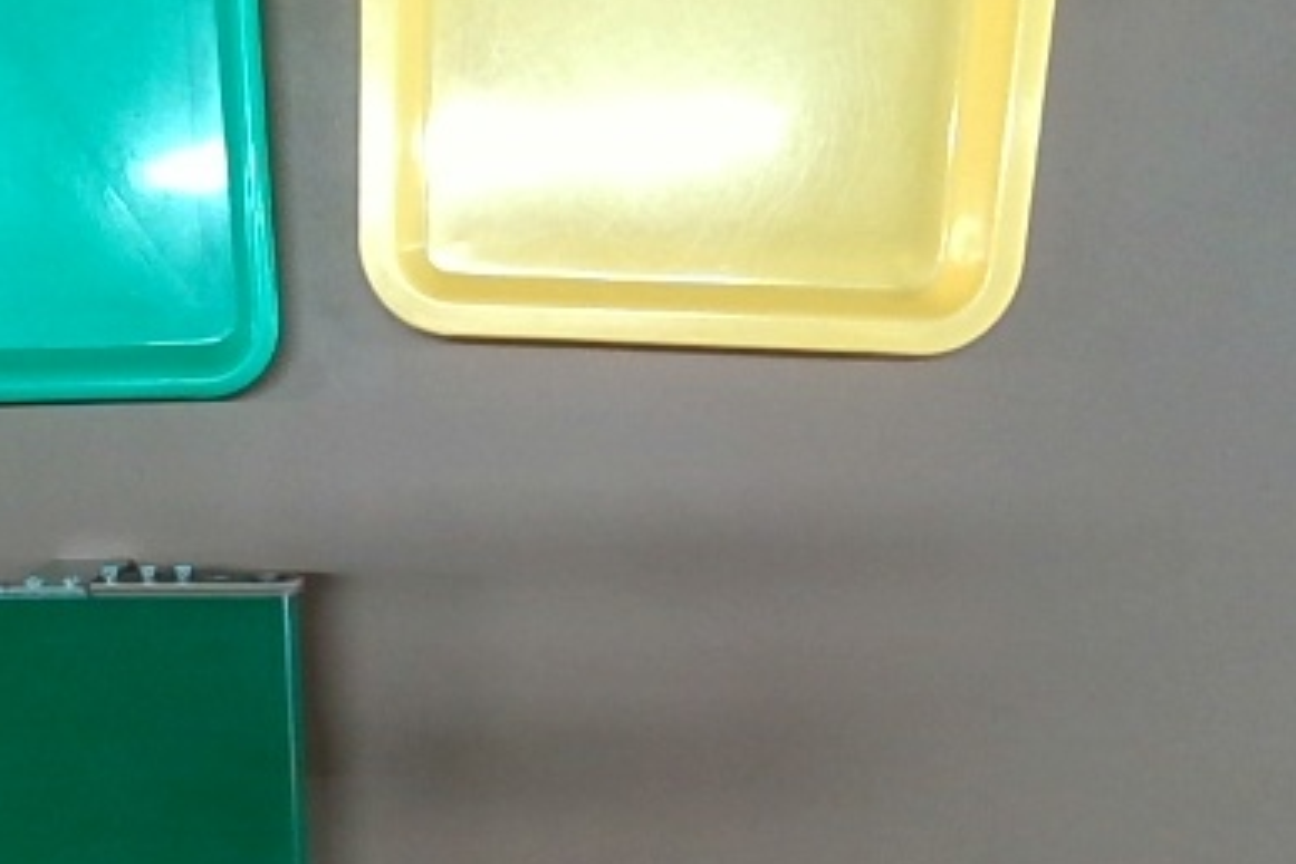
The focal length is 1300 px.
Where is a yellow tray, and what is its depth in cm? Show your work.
Position in the image: (711, 65)
Endpoints: (363, 83), (1043, 83)
Apparent span = 1043 − 363 = 680 px
Actual span ≈ 26.6 cm
Depth = focal length × actual span / apparent span = 1300 × 26.6 / 680 = 50.9 cm
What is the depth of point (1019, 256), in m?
0.514
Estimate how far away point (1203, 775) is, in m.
0.589
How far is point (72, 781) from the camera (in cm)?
52.3
